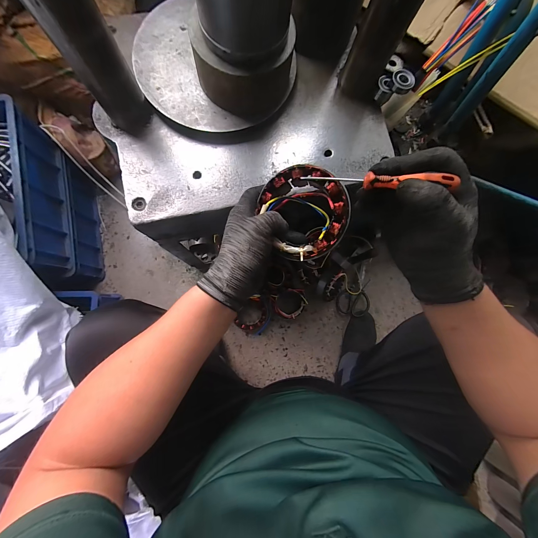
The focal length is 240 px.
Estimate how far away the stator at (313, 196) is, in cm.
31.5
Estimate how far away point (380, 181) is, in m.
0.24
